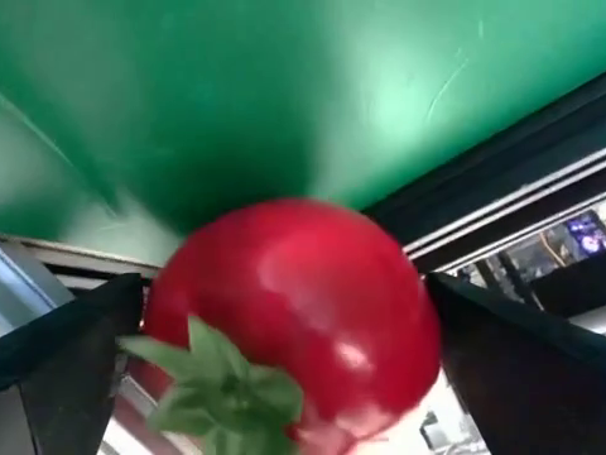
Is the target, the dark frame rail at 535,164, left or right of where the fingers are? Reply in plain English.
With respect to the fingers, the dark frame rail at 535,164 is located on the right.
find the forward offset of the dark frame rail at 535,164 from the fingertips along the gripper's axis
Reply in plain English.
The along-axis distance from the fingertips to the dark frame rail at 535,164 works out to 25 millimetres.
Looking at the wrist camera feed, what's the up/down separation between the dark frame rail at 535,164 and the gripper's pointing line? Reply in plain English.
In the wrist camera image, the vertical offset of the dark frame rail at 535,164 from the gripper's pointing line is 31 millimetres up.
